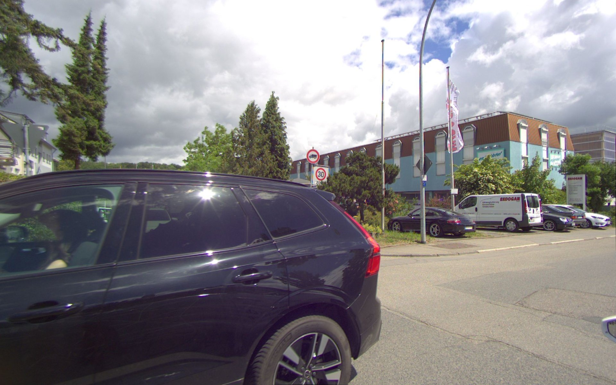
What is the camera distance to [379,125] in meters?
13.5

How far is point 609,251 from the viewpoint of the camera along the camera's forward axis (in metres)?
9.87

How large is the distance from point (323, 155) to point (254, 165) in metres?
35.8

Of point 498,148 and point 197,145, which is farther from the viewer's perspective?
point 197,145

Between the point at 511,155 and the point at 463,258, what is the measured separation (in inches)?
1213

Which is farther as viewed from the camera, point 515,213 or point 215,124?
point 215,124

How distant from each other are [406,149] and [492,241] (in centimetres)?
3439

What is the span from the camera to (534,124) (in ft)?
123

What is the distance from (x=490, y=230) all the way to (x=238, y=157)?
22.2m

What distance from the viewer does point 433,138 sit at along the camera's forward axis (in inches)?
1615

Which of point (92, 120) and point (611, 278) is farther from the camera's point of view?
point (92, 120)

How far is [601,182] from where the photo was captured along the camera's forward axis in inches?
1358

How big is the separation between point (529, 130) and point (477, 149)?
6506mm

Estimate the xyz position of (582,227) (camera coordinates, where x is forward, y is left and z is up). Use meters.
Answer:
(18.92, -16.31, -1.86)

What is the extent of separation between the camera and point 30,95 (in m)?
11.7

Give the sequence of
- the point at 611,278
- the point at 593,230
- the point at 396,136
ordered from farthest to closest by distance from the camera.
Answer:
the point at 396,136 > the point at 593,230 > the point at 611,278

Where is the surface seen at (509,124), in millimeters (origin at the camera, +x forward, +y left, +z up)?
(34247, -21595, 7318)

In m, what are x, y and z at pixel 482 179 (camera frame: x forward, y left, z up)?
(24.73, -13.44, 1.18)

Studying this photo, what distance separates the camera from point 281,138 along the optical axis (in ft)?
102

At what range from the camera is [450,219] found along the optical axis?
43.7 feet

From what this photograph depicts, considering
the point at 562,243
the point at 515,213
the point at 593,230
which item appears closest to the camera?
the point at 562,243

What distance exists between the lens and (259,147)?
1194 inches

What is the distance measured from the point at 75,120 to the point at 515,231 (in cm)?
2392
